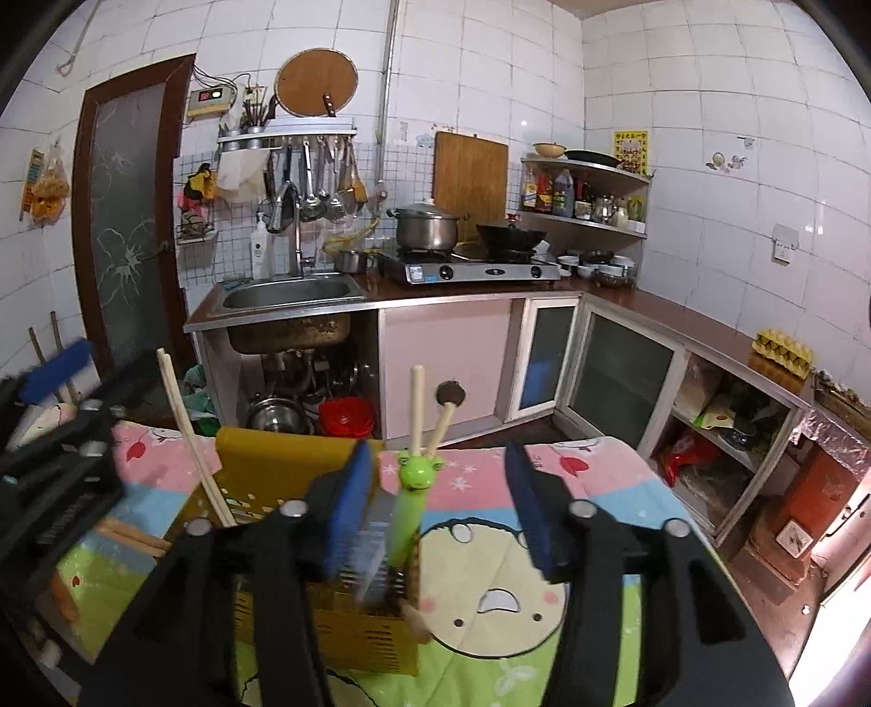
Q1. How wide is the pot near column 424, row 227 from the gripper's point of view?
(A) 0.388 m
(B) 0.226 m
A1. B

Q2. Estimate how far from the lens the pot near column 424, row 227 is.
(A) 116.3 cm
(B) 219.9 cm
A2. A

